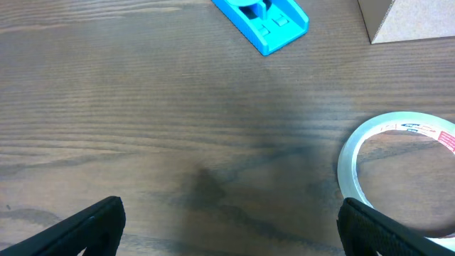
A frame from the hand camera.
Which is nearer the right edge of the frame, the blue plastic block at column 271, row 20 or the tape roll at column 419, row 123? The tape roll
Suppose the gripper picks items starting from the bottom of the frame and working up. Which of the blue plastic block at column 271, row 20 or the tape roll at column 419, row 123 does it pick second? The blue plastic block
If I tell a helper to swap the blue plastic block at column 271, row 20 with the tape roll at column 419, row 123, in which direction would they carry the blue plastic block at column 271, row 20 across the image, left or right? Right
